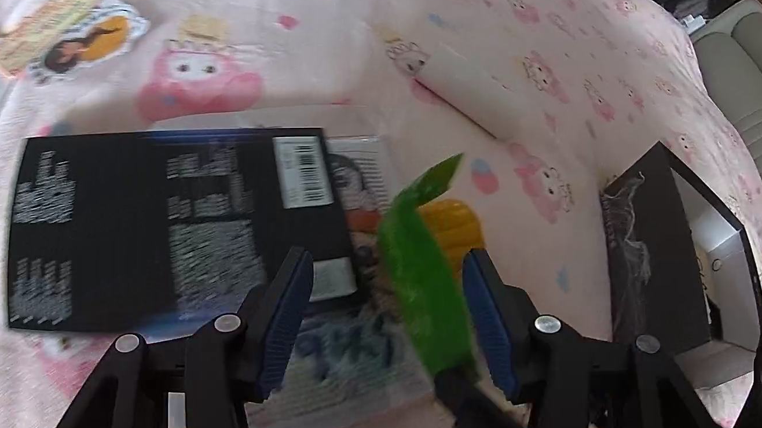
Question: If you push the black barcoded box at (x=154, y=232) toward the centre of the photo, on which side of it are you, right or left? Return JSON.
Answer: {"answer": "left"}

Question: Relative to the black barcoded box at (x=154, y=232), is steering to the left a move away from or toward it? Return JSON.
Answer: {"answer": "toward"}

